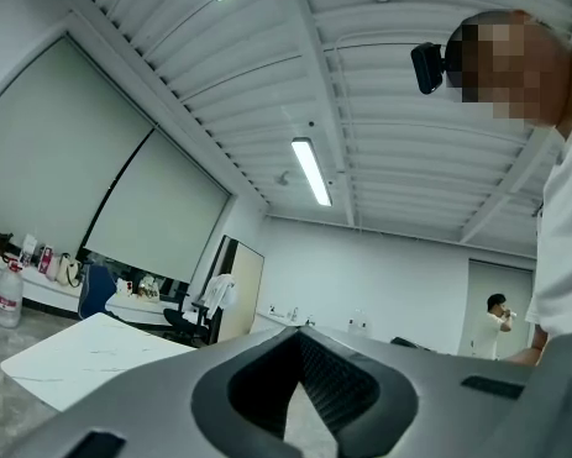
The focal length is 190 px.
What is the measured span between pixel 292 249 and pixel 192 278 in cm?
211.5

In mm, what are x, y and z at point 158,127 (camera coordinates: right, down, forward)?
(-1916, -1530, 2342)

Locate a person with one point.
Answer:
(502, 315)

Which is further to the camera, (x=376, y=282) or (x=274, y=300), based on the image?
(x=274, y=300)

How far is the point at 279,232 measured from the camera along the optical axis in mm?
4368

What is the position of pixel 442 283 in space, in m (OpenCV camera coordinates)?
(2.790, 0.953, 2.615)

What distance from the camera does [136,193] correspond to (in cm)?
226.8

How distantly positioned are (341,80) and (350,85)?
0.114 meters

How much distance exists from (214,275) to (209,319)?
3.288ft

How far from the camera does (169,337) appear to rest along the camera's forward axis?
2376mm

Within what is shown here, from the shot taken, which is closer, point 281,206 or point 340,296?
point 340,296

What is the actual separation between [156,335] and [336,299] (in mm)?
3102

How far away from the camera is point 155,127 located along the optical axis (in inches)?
90.55

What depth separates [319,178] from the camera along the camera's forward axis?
226.9 cm

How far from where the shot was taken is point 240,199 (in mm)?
3848

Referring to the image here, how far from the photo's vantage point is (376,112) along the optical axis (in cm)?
162.7

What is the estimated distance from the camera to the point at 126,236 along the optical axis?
220.0 centimetres
